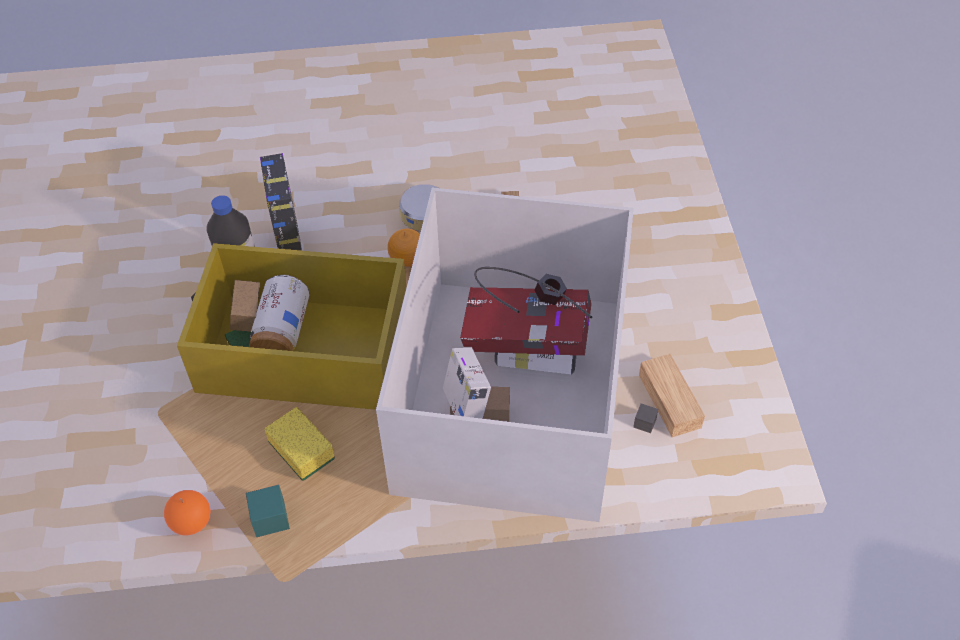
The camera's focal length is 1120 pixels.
Looking through the camera, the nut at pixel (548,294) is about 1.6 meters away.
The depth at the spot at (583,410) is 1.7 meters.
The range from the camera to the cube at pixel (645,418) is 1.6 meters.
The distance of the spot at (904,502) from the cube at pixel (645,418) is about 1.1 meters.
The image puts the block at pixel (671,395) at a depth of 1.7 meters.
In the depth comparison of the spot at (904,502) and the spot at (242,288), the closer one is the spot at (242,288).
